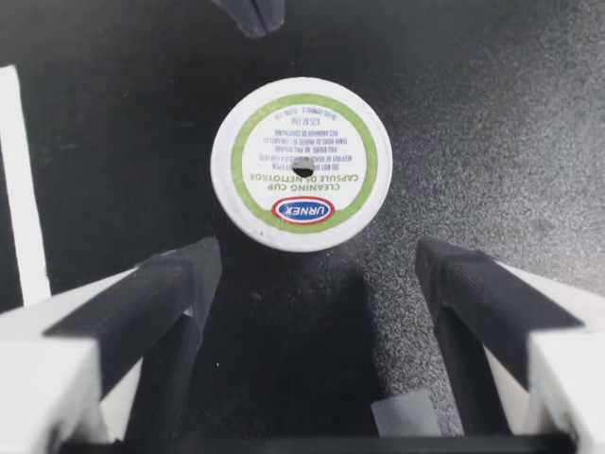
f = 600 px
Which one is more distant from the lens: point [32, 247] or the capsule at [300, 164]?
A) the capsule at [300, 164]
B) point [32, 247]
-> B
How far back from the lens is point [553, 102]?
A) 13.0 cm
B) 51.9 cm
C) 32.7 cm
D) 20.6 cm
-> D
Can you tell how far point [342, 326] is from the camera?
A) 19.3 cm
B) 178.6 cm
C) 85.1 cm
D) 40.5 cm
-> A
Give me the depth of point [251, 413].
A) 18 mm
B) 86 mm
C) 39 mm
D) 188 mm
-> D
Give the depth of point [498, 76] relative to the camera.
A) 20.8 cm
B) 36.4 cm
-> A
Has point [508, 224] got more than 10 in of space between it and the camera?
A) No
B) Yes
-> A
